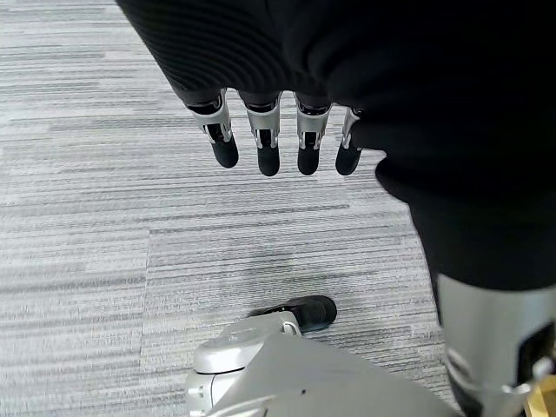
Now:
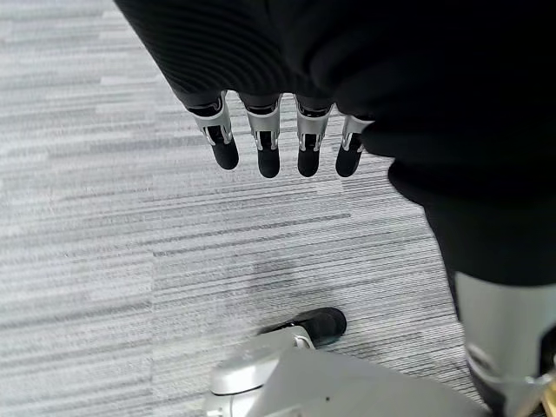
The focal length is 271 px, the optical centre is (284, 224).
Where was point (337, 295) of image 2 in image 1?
[330, 284]
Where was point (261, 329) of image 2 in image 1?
[251, 311]
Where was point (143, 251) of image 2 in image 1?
[140, 228]
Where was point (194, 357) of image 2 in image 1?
[183, 334]
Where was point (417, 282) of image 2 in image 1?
[410, 277]
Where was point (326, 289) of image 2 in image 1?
[319, 278]
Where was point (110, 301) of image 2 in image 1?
[104, 274]
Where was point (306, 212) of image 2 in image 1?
[305, 200]
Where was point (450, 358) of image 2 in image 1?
[436, 354]
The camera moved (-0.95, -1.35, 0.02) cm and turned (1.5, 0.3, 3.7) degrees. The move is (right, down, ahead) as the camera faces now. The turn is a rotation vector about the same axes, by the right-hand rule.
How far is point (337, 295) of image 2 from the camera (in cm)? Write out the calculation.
In image 1: (330, 284)
Lens distortion: small
Without the rotation = (330, 284) rotated by (-1.5, -0.3, -3.7) degrees = (333, 288)
Shift in y = 288 - 295 = -7 px, too small to triangulate
Depth by eye ≈ 55.7 cm
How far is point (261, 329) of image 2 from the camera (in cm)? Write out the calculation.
In image 1: (251, 311)
Lens distortion: small
Without the rotation = (251, 311) rotated by (-1.5, -0.3, -3.7) degrees = (255, 321)
Shift in y = 321 - 329 = -8 px, too small to triangulate
Depth by eye ≈ 52.0 cm
